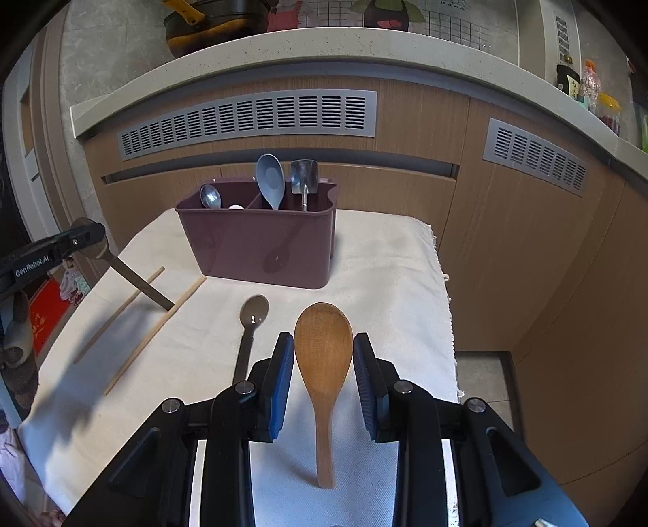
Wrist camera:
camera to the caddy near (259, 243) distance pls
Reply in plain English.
Looks like 25.9 centimetres.
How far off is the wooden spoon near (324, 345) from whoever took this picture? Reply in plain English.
Roughly 11.9 centimetres.
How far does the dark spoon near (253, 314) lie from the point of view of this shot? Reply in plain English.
The camera is 26.4 centimetres from the dark spoon near (253, 314).
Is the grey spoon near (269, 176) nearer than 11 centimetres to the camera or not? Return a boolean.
False
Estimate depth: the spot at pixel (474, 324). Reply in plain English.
57.9 centimetres, roughly.
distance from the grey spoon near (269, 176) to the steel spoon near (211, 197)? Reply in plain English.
About 8.6 centimetres apart.
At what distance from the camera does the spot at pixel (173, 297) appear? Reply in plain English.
I'd say 28.2 centimetres.
